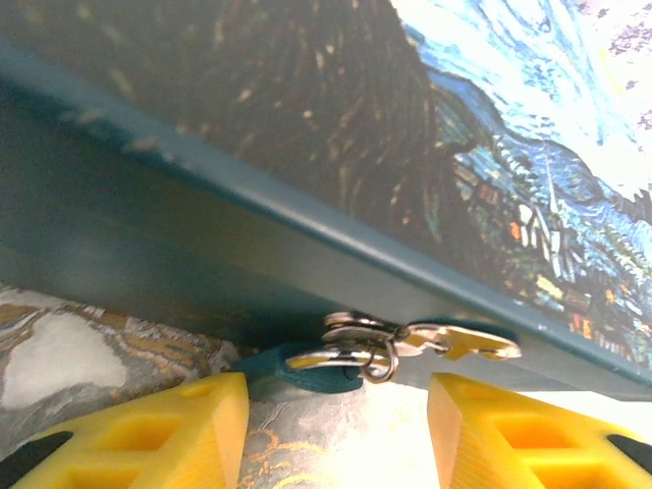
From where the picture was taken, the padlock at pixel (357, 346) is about 0.074 metres away.
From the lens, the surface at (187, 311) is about 0.083 metres away.
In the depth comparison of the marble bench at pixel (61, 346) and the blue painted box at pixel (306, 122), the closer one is the blue painted box.
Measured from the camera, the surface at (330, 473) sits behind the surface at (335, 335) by 0.038 metres.
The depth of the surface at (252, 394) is 0.100 metres.
